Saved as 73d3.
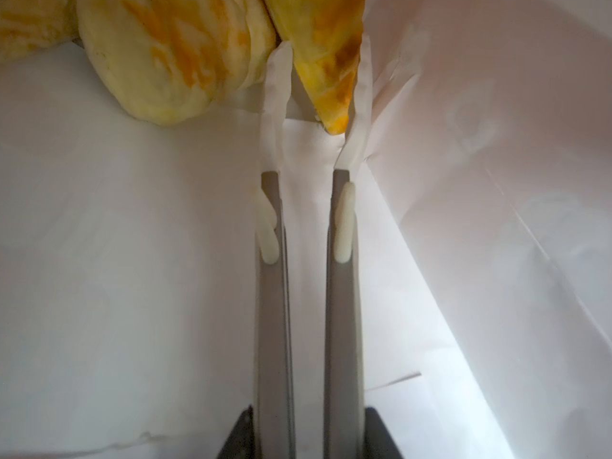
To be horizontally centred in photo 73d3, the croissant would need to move right.
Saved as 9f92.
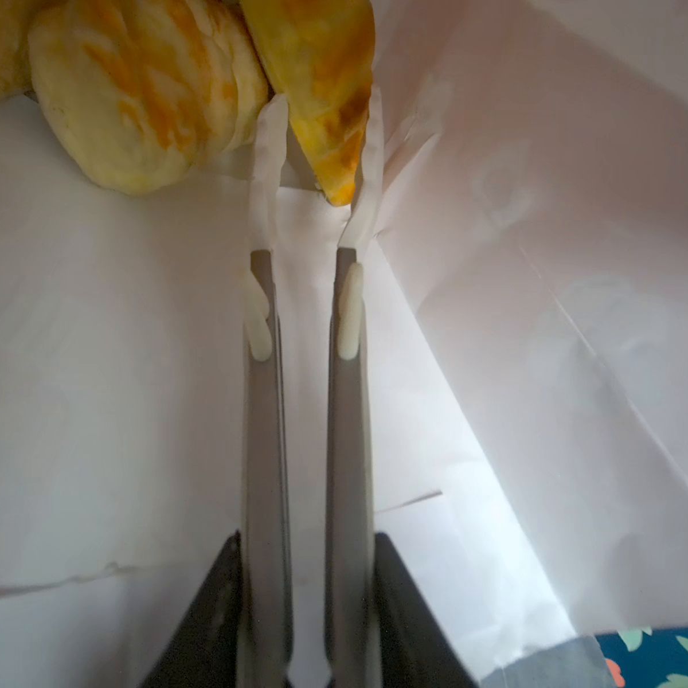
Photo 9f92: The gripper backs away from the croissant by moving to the right.
